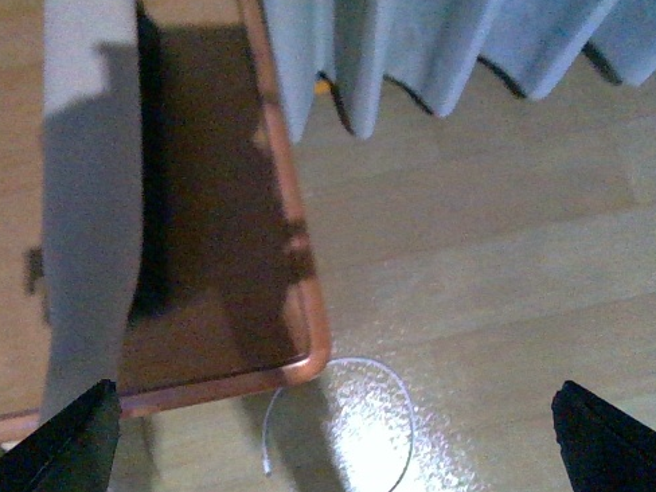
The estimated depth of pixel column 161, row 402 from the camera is 9 inches.
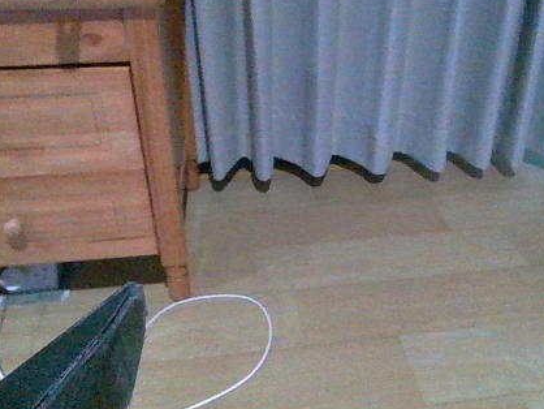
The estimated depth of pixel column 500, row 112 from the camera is 42 inches.
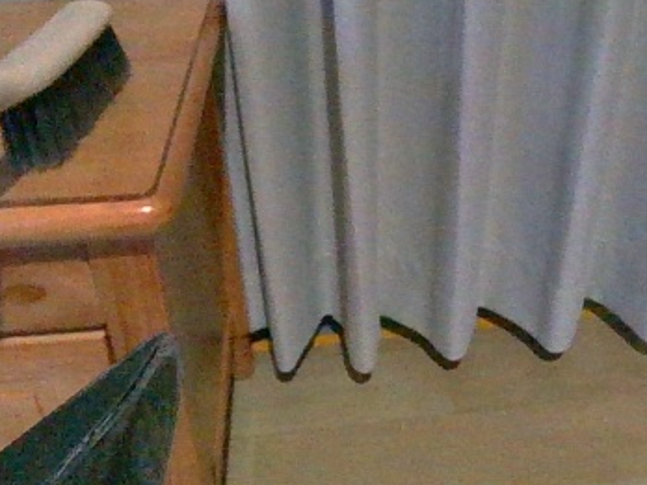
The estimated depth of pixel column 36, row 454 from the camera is 3 inches.
